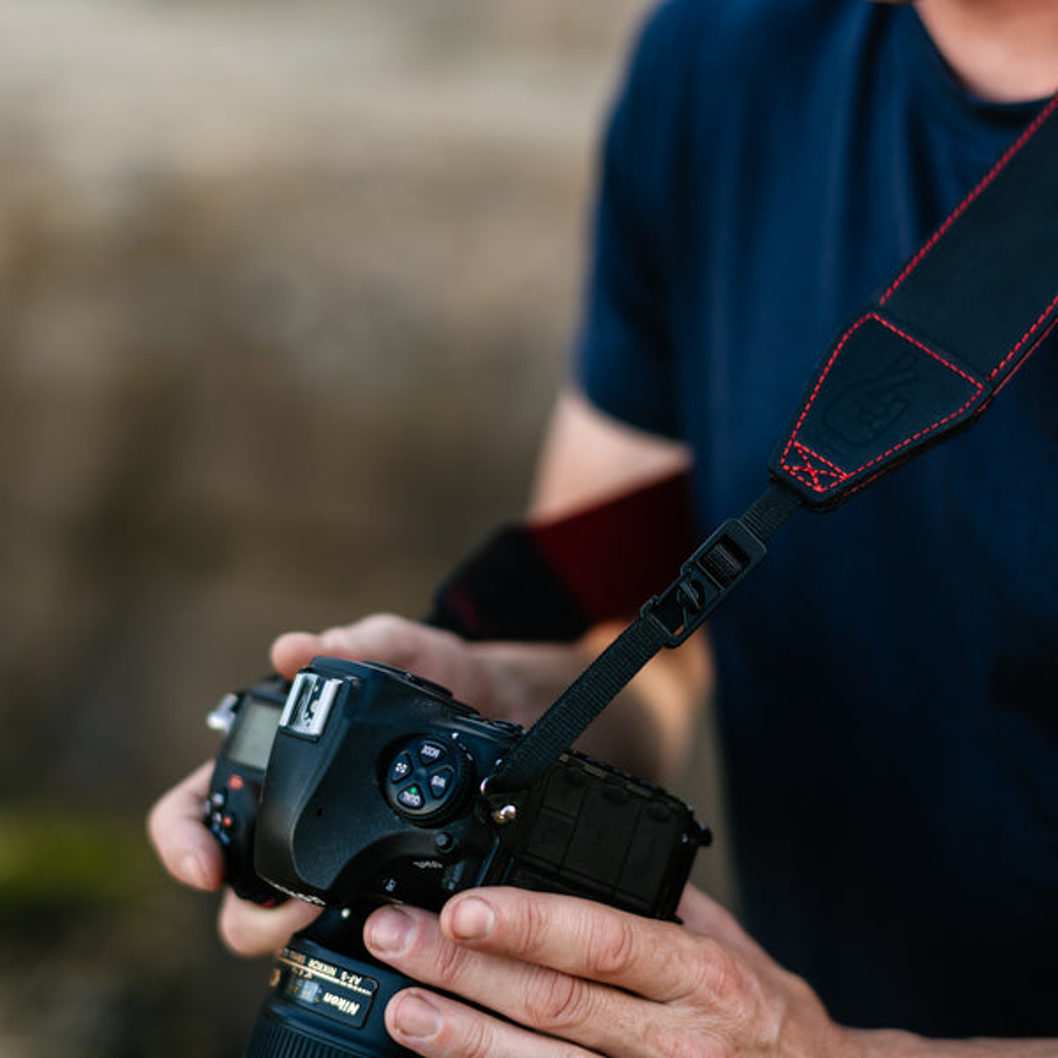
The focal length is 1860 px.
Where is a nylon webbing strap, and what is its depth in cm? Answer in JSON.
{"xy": [648, 637], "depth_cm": 52.0}
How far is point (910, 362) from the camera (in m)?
0.554
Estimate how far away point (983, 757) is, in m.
0.618
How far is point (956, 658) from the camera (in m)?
0.619
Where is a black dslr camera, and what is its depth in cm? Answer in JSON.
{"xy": [408, 834], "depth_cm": 53.4}
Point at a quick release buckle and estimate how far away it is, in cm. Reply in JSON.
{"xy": [706, 581], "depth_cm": 52.3}
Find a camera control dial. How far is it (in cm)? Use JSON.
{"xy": [427, 780], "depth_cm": 53.0}
